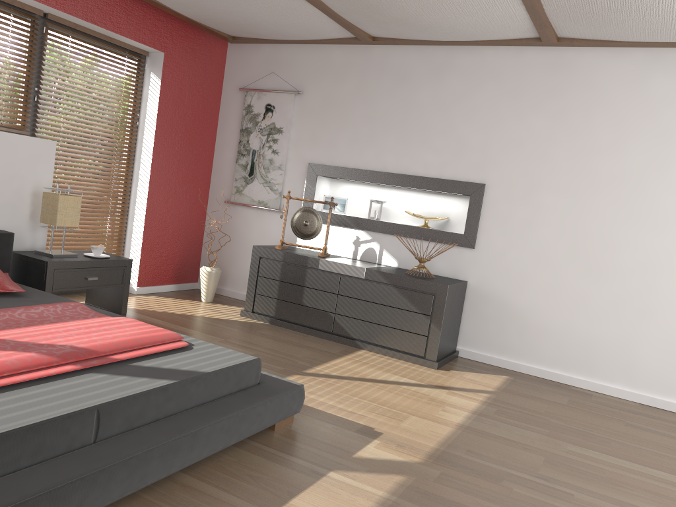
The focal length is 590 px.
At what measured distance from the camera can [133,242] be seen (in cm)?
518

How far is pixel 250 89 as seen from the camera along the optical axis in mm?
5514

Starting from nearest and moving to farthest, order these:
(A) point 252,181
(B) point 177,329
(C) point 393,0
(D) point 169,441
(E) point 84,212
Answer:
(D) point 169,441 → (C) point 393,0 → (B) point 177,329 → (E) point 84,212 → (A) point 252,181

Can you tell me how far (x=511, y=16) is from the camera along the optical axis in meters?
3.63

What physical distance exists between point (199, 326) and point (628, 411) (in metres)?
3.02

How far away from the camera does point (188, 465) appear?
2121 mm

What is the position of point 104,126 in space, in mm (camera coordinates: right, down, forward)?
(-1910, -1040, 4792)

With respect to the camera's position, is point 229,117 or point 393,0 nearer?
point 393,0

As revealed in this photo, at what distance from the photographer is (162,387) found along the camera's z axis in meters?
2.15

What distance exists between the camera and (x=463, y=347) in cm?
463

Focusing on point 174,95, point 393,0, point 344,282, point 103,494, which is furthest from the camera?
point 174,95

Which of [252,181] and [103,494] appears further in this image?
[252,181]

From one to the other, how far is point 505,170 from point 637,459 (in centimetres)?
225

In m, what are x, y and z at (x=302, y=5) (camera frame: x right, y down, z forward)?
(-0.25, -1.70, 4.02)

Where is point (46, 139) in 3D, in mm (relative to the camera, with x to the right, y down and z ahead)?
(-2024, -791, 4065)

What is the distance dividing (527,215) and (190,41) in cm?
329

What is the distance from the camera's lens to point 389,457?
2571 millimetres

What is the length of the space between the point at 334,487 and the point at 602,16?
9.63 feet

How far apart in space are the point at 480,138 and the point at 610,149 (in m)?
0.93

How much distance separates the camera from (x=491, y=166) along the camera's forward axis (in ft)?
14.8

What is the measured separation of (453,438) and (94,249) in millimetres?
2811

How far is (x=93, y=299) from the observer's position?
14.7 ft

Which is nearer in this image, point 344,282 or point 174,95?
point 344,282
